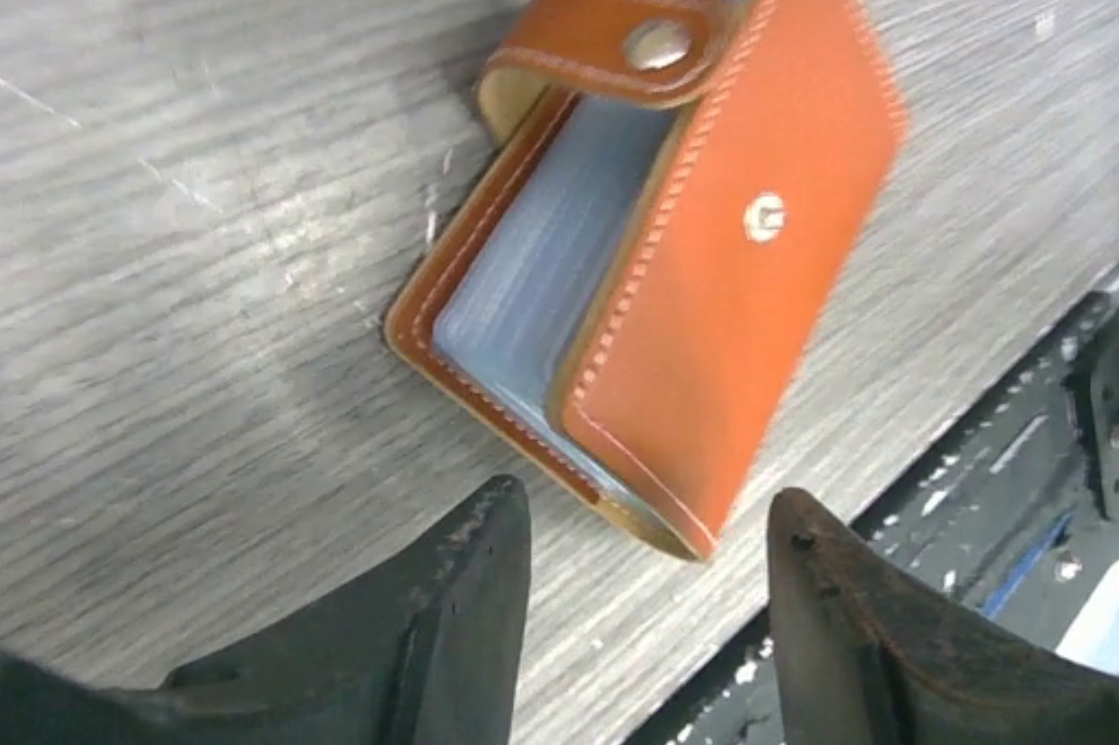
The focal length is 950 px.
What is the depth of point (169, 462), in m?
0.134
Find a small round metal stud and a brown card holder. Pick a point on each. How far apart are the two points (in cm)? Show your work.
Small round metal stud: at (656, 49), depth: about 13.9 cm
Brown card holder: at (766, 62), depth: about 15.3 cm
Offset in the image plane: about 1.8 cm
Depth offset = 15.3 - 13.9 = 1.4 cm
Total distance = sqrt(offset in the image plane^2 + depth offset^2) = sqrt(1.8^2 + 1.4^2) = 2.3 cm
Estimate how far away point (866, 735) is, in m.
0.081
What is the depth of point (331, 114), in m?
0.145
